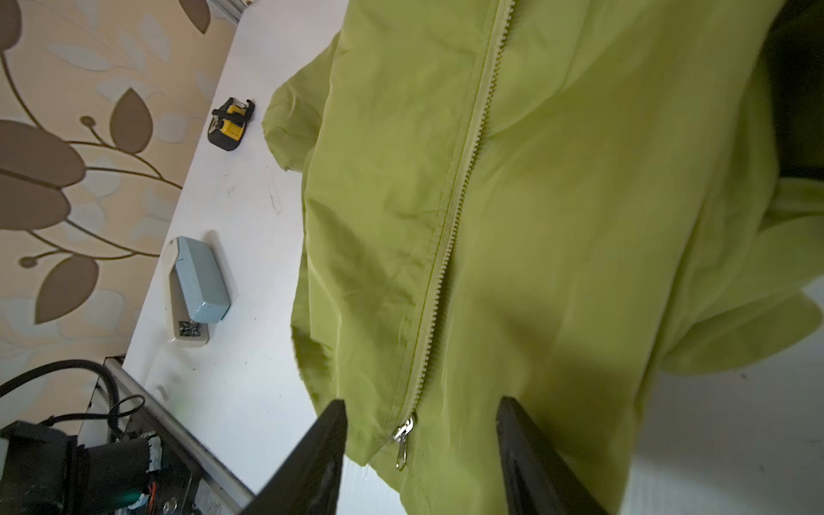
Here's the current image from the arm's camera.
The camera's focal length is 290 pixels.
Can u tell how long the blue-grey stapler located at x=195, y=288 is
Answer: 0.141m
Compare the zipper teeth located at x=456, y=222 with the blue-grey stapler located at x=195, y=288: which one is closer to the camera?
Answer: The zipper teeth
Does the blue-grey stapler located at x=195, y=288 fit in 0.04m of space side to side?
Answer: Nope
